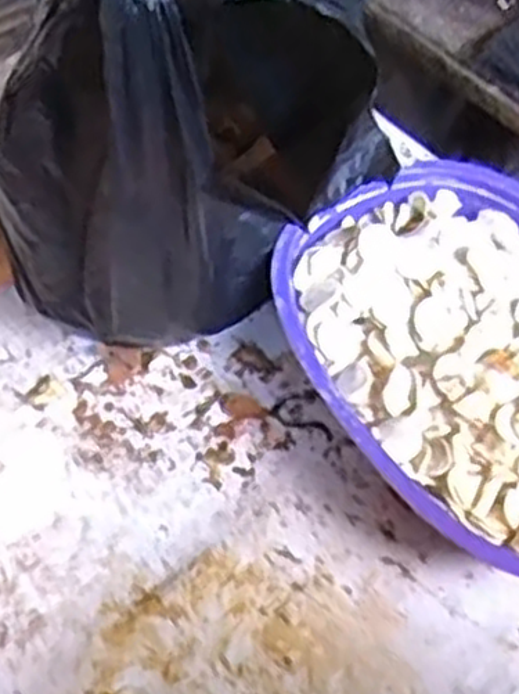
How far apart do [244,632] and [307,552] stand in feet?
0.201

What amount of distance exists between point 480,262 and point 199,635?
0.288 meters

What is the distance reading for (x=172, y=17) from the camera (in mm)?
404

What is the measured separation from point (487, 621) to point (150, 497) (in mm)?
216

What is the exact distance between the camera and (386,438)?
543mm

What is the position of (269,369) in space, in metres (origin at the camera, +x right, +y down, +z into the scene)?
(0.007, 0.015, 0.647)

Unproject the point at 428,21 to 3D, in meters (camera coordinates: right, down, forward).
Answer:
(0.146, -0.281, 0.830)

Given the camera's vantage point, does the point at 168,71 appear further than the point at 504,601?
No

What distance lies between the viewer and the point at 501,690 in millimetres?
529

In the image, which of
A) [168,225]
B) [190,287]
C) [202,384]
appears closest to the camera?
[168,225]

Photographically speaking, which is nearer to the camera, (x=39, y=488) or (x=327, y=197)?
(x=327, y=197)

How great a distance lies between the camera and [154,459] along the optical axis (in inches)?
24.11

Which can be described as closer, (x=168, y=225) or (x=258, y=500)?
(x=168, y=225)

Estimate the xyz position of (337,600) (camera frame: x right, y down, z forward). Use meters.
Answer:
(0.045, 0.148, 0.559)

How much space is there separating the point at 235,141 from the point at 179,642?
360 mm

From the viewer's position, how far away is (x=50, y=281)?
580 millimetres

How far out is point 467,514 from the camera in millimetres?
524

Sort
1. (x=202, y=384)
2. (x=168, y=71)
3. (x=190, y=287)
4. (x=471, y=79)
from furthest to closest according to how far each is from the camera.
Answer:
(x=471, y=79) → (x=202, y=384) → (x=190, y=287) → (x=168, y=71)

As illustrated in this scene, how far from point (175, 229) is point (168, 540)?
195mm

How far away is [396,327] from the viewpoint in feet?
1.945

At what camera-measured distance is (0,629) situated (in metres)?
0.551

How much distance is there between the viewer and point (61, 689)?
528 mm

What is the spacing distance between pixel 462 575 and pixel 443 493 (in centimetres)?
6.8
